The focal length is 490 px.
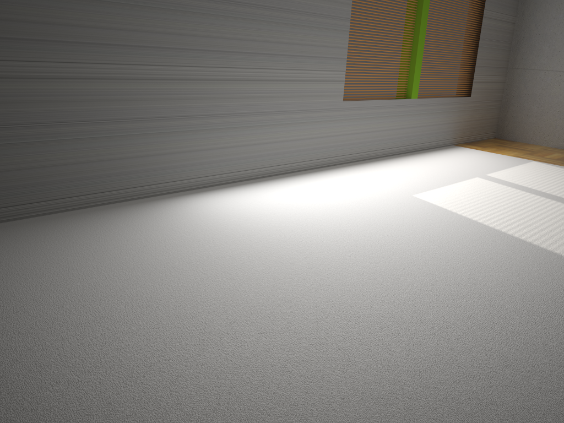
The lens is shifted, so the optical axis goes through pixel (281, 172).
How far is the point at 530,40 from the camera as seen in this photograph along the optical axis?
23.5ft

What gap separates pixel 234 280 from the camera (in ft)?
7.91

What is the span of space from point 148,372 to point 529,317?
1.69 m

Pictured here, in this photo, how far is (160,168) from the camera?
11.9 feet

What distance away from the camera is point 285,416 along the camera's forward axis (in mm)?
1531

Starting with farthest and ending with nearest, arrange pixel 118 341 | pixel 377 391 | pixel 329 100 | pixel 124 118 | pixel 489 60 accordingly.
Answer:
1. pixel 489 60
2. pixel 329 100
3. pixel 124 118
4. pixel 118 341
5. pixel 377 391

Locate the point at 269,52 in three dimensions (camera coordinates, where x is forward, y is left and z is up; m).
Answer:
(4.11, 0.10, 1.02)

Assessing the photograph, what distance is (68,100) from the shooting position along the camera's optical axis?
306 centimetres

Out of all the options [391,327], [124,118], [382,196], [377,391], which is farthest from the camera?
[382,196]

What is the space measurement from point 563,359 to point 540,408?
38cm

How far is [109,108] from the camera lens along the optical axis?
10.7ft

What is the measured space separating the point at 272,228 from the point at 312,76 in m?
1.90

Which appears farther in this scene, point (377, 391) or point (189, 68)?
point (189, 68)

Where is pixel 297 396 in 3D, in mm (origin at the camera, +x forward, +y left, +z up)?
(1621, -50, -747)

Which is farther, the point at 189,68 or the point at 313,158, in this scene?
the point at 313,158

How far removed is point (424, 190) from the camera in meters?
4.31

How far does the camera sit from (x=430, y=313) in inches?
87.2

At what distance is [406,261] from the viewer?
2767 millimetres

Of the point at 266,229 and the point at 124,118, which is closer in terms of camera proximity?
the point at 266,229

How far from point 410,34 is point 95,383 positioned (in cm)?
504

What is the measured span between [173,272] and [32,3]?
69.4 inches

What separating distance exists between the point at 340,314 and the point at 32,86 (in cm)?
221

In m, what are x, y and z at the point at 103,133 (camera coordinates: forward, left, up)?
(3.26, 1.20, 0.26)
